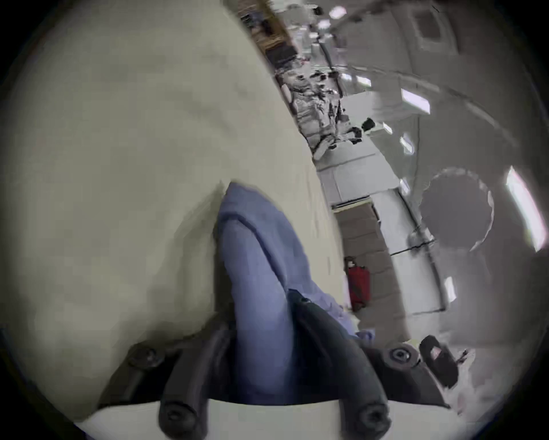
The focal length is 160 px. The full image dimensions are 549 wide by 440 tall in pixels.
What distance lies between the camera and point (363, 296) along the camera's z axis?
31.17 inches

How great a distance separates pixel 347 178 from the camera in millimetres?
2955

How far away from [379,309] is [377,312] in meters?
0.021

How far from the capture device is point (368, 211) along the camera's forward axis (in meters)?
1.214

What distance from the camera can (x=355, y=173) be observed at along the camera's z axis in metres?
2.901

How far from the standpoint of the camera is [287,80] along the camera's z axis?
260.3 cm

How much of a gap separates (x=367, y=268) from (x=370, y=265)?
0.038 metres

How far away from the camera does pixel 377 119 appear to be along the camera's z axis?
14.318 ft

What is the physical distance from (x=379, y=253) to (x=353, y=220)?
0.364 m

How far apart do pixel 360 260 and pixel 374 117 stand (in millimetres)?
5999

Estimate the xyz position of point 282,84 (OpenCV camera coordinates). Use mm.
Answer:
(163, -2837, 2598)

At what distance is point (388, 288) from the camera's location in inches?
31.47

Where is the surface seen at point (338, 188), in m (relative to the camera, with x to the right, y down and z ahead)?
(1.230, -0.624, 2.948)

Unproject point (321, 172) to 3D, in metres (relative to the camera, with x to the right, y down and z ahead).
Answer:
(1.017, -1.058, 3.342)

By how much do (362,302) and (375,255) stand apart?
35.2cm

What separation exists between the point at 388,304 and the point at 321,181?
2823 mm

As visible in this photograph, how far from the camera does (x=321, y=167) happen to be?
3.399 m

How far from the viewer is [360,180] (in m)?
2.784
